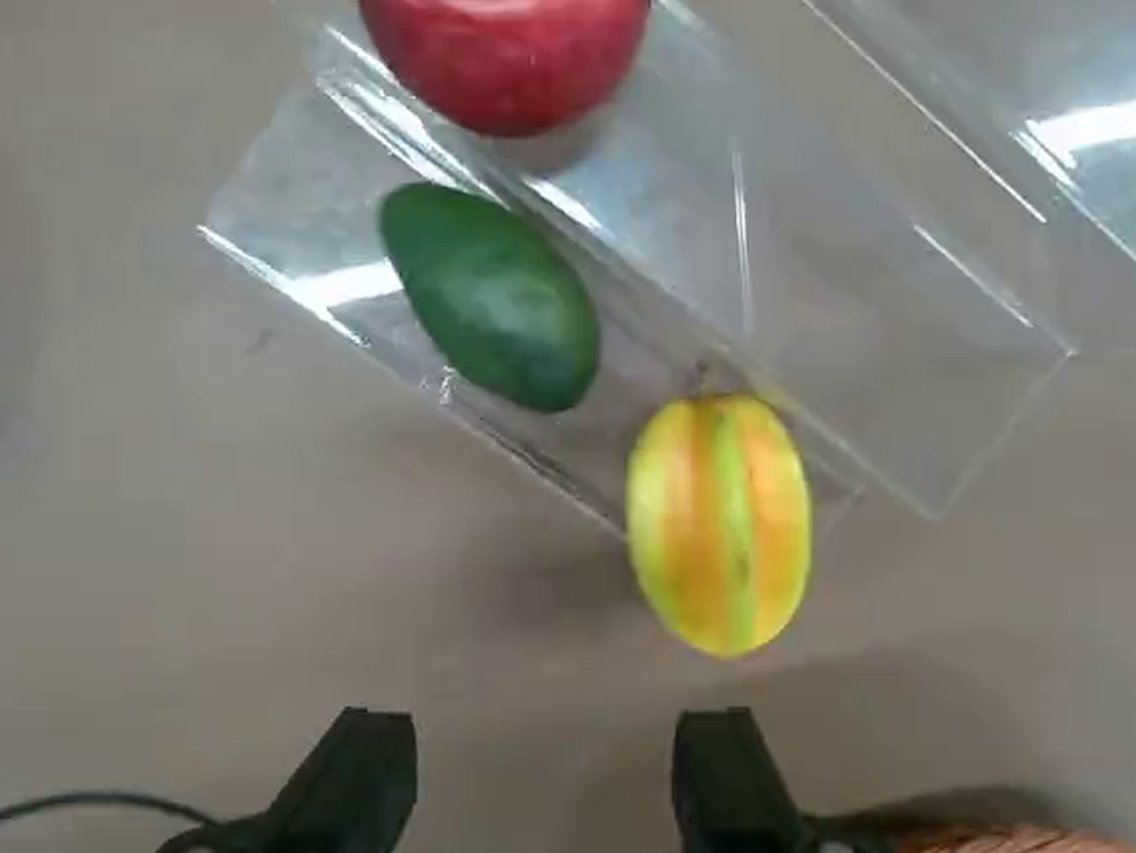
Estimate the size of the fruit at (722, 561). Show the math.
True size ≈ 10.3 cm
Edges: (709, 397), (731, 657)
Apparent size = √((731 − 709)² + (657 − 397)²) = 261 px
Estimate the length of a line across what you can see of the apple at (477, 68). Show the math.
True size ≈ 6.1 cm
Edges: (390, 68), (629, 68)
Apparent size = 629 − 390 = 239 px
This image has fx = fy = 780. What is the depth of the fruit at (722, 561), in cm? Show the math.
Depth = focal length × true size / apparent size = 780 × 10.3 / 261 = 30.8 cm
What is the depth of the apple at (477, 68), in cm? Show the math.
Depth = focal length × true size / apparent size = 780 × 6.1 / 239 = 19.9 cm
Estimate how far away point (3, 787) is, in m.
0.369
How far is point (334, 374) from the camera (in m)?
0.344
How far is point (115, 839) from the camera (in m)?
0.380
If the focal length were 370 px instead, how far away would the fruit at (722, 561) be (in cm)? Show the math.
Depth = focal length × true size / apparent size = 370 × 10.3 / 261 = 14.6 cm
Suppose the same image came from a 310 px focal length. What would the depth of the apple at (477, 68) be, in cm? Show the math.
Depth = focal length × true size / apparent size = 310 × 6.1 / 239 = 7.9 cm
